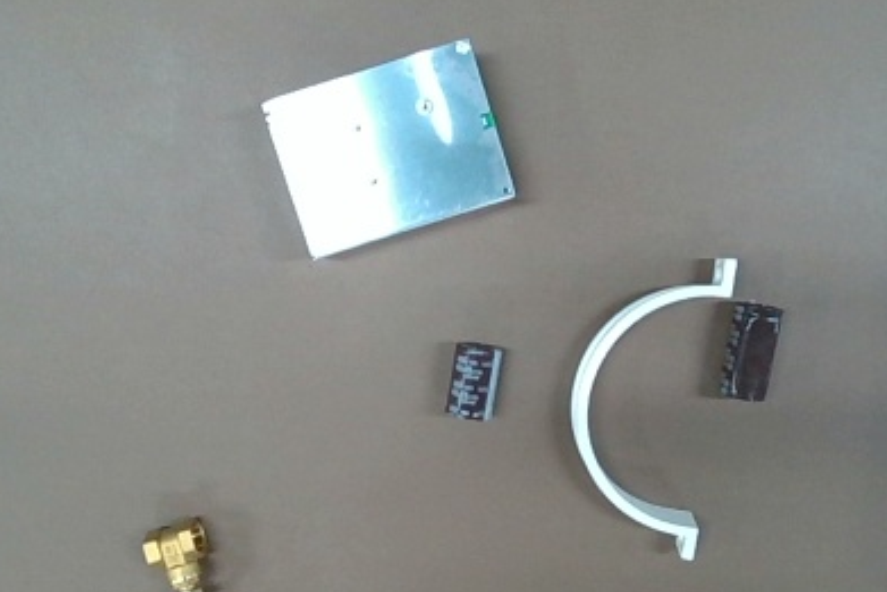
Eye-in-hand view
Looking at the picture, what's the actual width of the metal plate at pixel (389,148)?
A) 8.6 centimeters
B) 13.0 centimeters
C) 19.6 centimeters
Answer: B) 13.0 centimeters
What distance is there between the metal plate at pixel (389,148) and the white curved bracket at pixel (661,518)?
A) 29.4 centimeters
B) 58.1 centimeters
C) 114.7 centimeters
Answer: A) 29.4 centimeters
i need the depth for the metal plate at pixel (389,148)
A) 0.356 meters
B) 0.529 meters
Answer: B) 0.529 meters
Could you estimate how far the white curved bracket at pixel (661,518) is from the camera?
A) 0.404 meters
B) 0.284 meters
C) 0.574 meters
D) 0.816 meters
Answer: C) 0.574 meters
